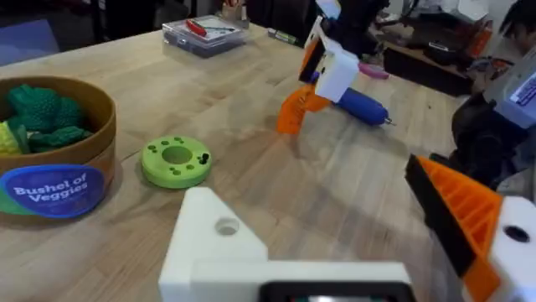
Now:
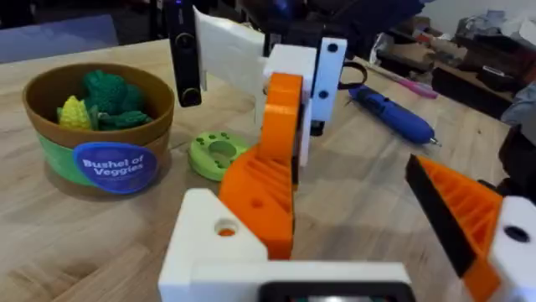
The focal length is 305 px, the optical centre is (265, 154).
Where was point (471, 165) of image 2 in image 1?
[425, 140]
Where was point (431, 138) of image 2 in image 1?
[386, 119]
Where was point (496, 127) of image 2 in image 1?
[444, 101]
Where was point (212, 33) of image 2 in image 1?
moved
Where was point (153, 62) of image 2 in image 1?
[93, 69]
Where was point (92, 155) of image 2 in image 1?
[24, 182]
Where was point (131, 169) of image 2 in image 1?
[73, 190]
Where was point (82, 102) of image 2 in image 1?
[5, 123]
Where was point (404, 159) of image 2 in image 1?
[362, 144]
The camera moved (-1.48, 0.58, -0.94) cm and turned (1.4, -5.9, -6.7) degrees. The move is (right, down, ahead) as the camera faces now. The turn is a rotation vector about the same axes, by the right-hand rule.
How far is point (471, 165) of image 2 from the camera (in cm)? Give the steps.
In image 1: (425, 140)
Lens distortion: small
Corrected for the turn = (425, 140) rotated by (-1.4, 5.9, 6.7) degrees = (468, 169)
Parallax in y = 169 - 165 = 4 px, too small to triangulate
Depth ≈ 59.1 cm
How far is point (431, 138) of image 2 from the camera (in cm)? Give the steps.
In image 1: (386, 119)
Lens distortion: small
Corrected for the turn = (386, 119) rotated by (-1.4, 5.9, 6.7) degrees = (427, 142)
Parallax in x = 427 - 431 = -4 px, too small to triangulate
Depth ≈ 60.2 cm
